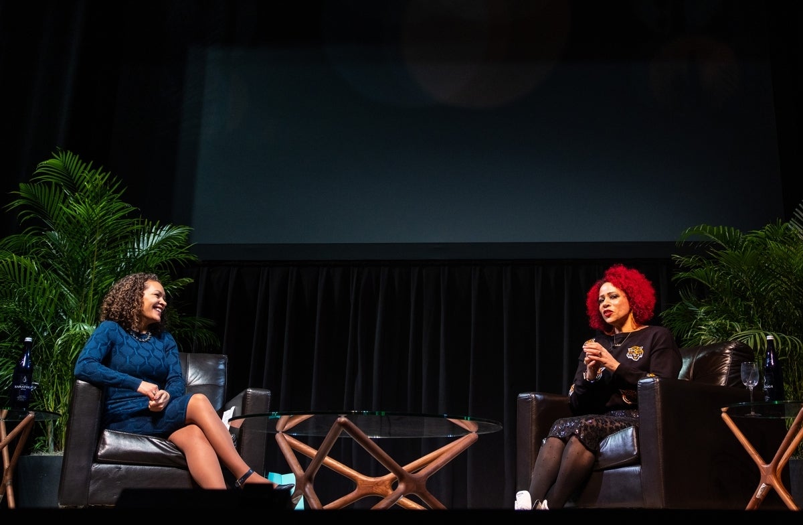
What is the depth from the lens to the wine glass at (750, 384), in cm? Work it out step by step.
Edge pixels: (751, 362), (751, 415)
True span across the view ≈ 19.9 cm
Span in the image = 415 - 362 = 53 px
Focal length ≈ 770 px
Depth = focal length × true span / span in the image = 770 × 19.9 / 53 = 289.1 cm
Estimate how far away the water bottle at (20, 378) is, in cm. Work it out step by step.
Edge pixels: (29, 336), (17, 409)
True span across the view ≈ 34.1 cm
Span in the image = √((29 - 17)² + (409 - 336)²) = 74 px
Depth = focal length × true span / span in the image = 770 × 34.1 / 74 = 354.8 cm
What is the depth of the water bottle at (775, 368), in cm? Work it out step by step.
Edge pixels: (773, 335), (773, 401)
True span across the view ≈ 26.9 cm
Span in the image = 401 - 335 = 66 px
Depth = focal length × true span / span in the image = 770 × 26.9 / 66 = 313.8 cm
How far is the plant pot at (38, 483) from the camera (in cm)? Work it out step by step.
Edge pixels: (38, 454), (38, 508)
True span across the view ≈ 24.8 cm
Span in the image = 508 - 454 = 54 px
Depth = focal length × true span / span in the image = 770 × 24.8 / 54 = 353.6 cm
